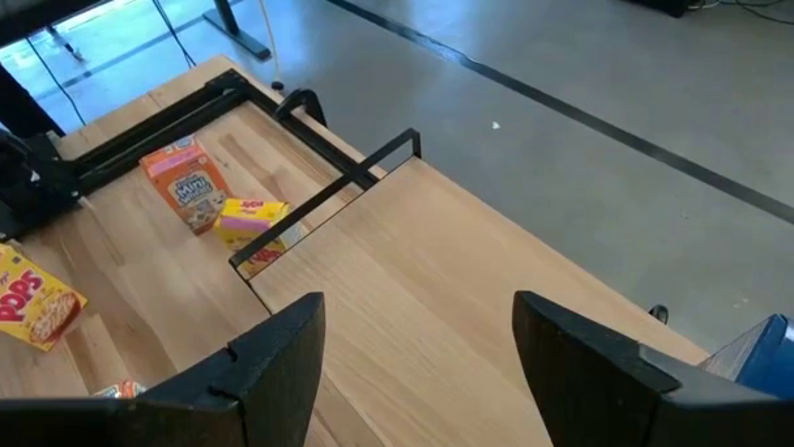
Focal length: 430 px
In the camera's picture, would you move the gripper up or down to point at the blue box seen at (x=758, y=356)? -> down
Give the lateral move that would center the gripper on the blue box seen at (x=758, y=356). No need to be exact. -> 5 in to the right
